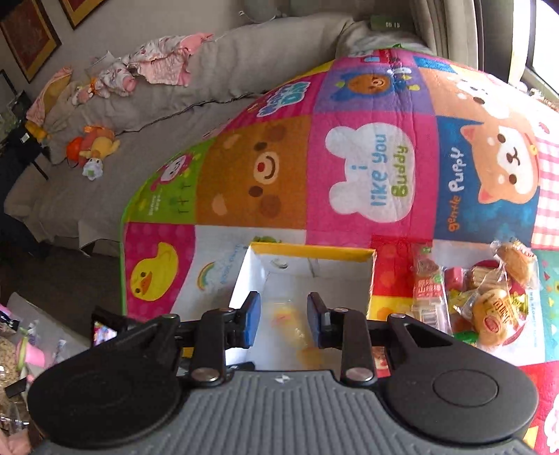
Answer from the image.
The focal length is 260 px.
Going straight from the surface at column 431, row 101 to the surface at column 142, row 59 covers 1189 millimetres.
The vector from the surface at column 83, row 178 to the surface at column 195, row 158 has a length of 1100 millimetres.
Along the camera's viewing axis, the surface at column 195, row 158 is 480 millimetres out.
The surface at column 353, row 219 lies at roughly 383 millimetres from the camera.
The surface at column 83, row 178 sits 1083 millimetres from the camera.
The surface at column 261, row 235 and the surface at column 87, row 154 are 1240 millimetres apart.
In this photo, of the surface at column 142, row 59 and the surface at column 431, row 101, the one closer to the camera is the surface at column 431, row 101.
